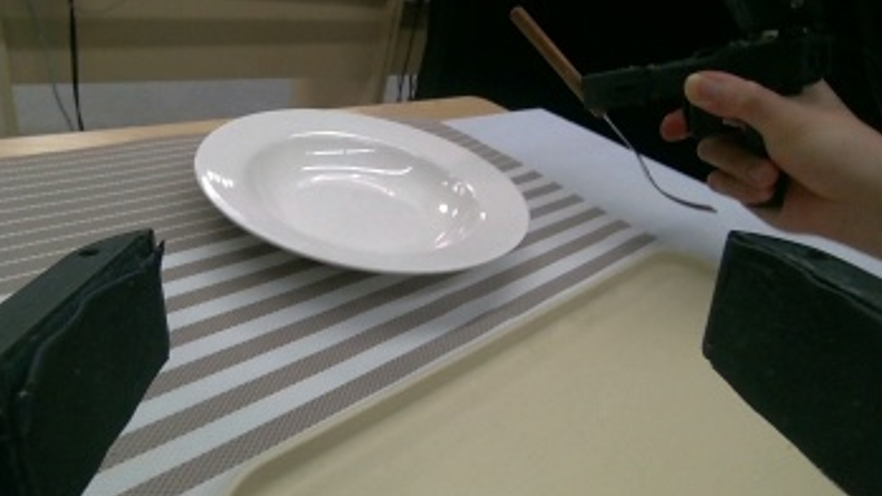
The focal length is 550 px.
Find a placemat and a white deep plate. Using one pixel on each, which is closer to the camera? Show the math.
Placemat: pixel (299, 332), depth: about 27.1 cm
White deep plate: pixel (344, 183), depth: about 40.2 cm
Depths: 27.1 < 40.2
Closer to the camera: placemat
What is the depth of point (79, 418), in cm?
6.8
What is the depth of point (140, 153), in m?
0.40
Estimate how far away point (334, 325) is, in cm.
28.1
